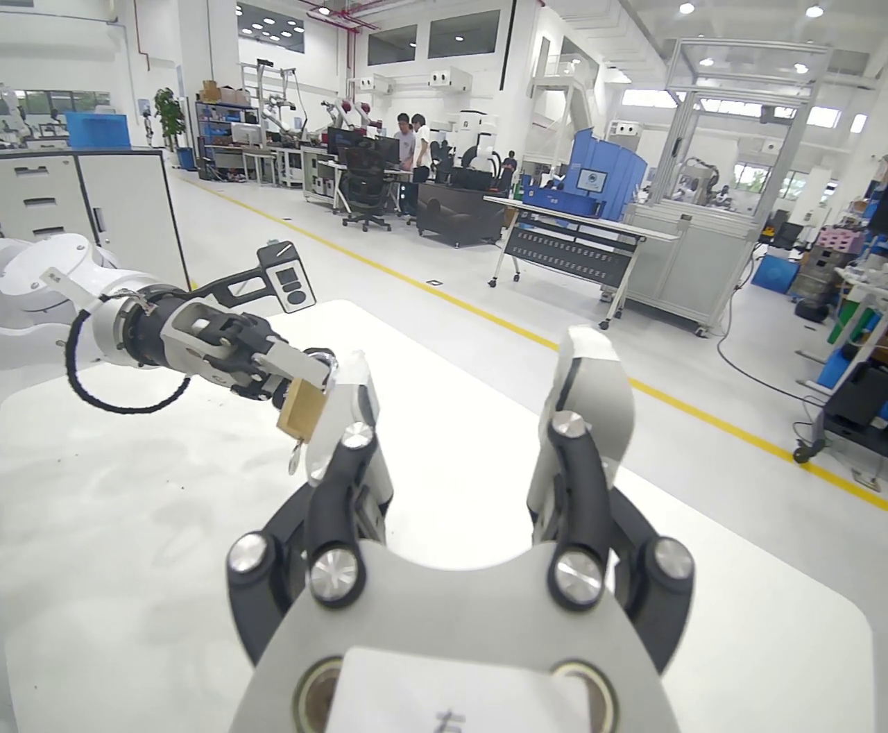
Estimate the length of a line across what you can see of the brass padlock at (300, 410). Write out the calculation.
Actual span: about 4.1 cm
Edge pixels: (290, 436), (312, 384)
Span in pixels = sqrt((312 - 290)^2 + (436 - 384)^2) = 56 px
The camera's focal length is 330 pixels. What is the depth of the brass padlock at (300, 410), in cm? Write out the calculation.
Distance from the camera = focal length * actual span / span in pixels = 330 * 4.1 / 56 = 24.2 cm
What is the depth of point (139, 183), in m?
1.559
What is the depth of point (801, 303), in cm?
386.3
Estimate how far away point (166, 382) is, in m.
0.489
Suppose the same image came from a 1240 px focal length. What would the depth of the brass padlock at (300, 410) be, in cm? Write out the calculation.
Distance from the camera = focal length * actual span / span in pixels = 1240 * 4.1 / 56 = 90.8 cm
